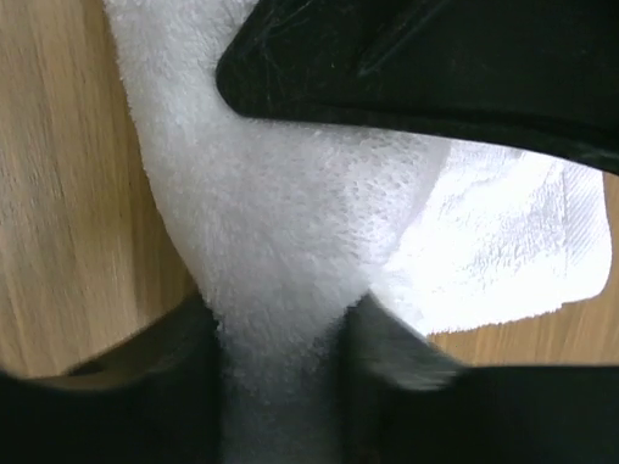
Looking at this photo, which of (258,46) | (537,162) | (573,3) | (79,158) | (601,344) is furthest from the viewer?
(601,344)

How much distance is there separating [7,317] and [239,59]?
0.122m

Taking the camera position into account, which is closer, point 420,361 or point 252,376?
point 420,361

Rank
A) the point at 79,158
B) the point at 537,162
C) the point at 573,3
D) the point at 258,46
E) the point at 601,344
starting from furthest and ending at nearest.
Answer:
the point at 601,344, the point at 537,162, the point at 79,158, the point at 258,46, the point at 573,3

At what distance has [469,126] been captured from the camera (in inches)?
3.41

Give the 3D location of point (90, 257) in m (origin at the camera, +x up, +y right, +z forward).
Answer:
(-0.009, -0.075, 0.164)

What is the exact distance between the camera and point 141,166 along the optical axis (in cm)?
16.1

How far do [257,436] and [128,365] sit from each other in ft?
0.155

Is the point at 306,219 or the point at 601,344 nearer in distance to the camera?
the point at 306,219

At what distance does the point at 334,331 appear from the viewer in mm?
93

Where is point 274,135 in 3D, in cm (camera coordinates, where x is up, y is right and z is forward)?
(2.3, -0.8, 11.3)

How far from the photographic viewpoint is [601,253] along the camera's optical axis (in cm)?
20.7

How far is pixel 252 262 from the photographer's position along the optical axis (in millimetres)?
113

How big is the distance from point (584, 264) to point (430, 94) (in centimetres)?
15.5

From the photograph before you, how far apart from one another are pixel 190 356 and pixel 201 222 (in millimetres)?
42

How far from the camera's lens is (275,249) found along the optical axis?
11.2 cm

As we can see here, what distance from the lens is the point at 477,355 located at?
26.2 centimetres

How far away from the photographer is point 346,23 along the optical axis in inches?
3.60

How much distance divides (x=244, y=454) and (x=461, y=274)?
0.395ft

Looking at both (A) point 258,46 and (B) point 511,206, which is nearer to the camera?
(A) point 258,46

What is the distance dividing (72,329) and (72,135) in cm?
6.9

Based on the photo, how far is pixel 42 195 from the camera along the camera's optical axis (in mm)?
151

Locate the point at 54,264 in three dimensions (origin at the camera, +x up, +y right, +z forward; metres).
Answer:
(-0.011, -0.086, 0.160)
